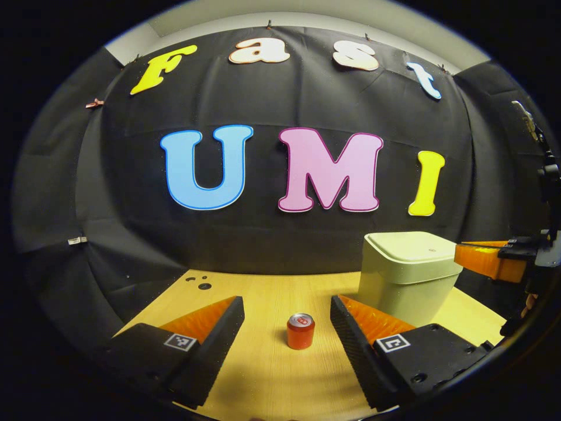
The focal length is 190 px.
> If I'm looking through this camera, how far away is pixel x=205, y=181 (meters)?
Maybe 0.591 m.
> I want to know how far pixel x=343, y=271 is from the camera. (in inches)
It's 27.3 in away.
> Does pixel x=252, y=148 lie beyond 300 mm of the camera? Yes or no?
Yes.
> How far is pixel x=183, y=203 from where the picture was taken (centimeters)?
Maybe 60.3 cm.
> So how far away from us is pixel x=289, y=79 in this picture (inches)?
Roughly 19.9 in from the viewpoint.
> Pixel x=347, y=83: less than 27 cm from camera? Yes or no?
No.
